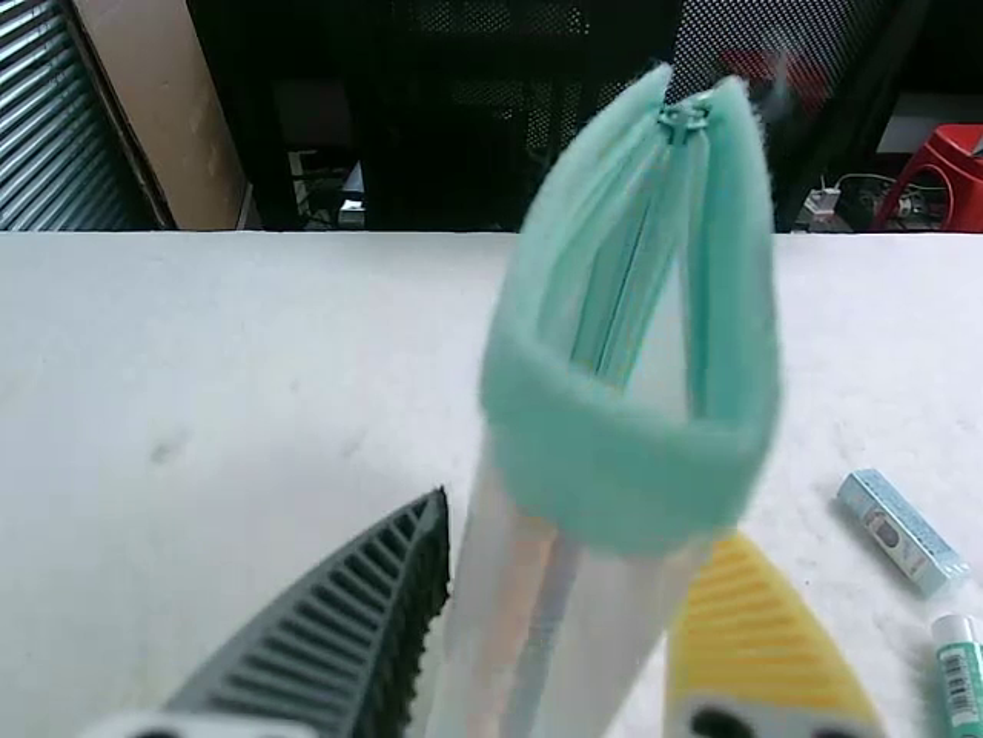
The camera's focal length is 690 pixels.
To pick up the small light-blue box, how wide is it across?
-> 0.8in
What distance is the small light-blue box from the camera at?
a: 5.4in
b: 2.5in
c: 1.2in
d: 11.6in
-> d
